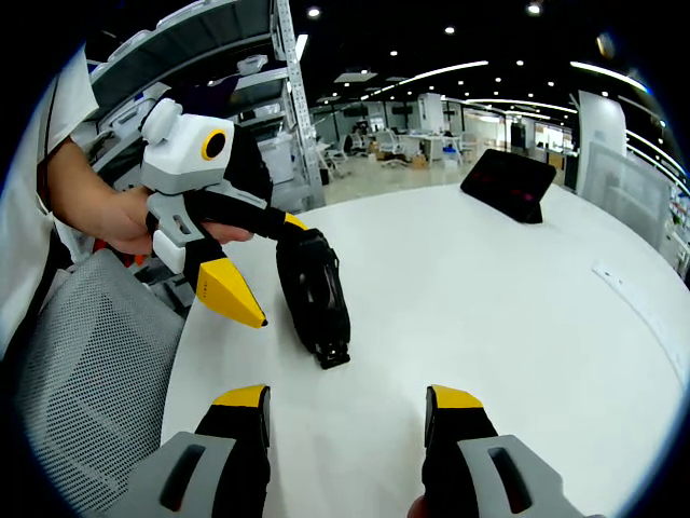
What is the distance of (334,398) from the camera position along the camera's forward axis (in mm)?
157

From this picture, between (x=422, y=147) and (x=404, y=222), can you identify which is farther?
(x=422, y=147)

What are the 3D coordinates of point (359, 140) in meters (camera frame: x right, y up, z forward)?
(0.268, 3.083, 4.660)

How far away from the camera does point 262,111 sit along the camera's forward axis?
158.3cm

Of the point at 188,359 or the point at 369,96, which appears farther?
the point at 369,96

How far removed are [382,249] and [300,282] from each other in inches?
6.77

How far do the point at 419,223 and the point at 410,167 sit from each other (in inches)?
156.84

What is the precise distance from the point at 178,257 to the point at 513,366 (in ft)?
0.85

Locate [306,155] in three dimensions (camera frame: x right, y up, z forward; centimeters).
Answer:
(-18.0, 51.4, 89.2)

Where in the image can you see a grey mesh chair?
(97, 356)

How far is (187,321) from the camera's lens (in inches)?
10.11

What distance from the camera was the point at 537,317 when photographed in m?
0.17

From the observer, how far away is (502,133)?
3.66m

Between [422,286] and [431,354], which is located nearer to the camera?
[431,354]

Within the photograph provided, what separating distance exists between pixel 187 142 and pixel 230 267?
0.10 metres

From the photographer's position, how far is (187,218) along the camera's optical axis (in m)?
0.13

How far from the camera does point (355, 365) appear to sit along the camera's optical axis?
180 mm

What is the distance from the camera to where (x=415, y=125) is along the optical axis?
4.64m
